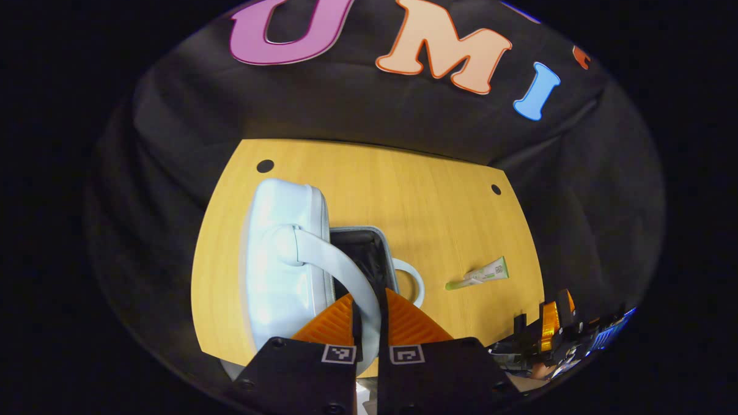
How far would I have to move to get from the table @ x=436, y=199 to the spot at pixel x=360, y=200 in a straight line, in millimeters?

199 mm

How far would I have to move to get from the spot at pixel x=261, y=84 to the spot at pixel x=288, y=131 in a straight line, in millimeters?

184 mm

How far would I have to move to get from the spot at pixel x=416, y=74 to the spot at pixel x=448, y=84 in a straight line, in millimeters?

71 mm

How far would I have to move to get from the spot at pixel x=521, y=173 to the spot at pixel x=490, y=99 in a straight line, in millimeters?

459 mm

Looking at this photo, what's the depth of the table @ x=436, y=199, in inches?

19 in

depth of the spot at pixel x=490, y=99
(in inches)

13 in

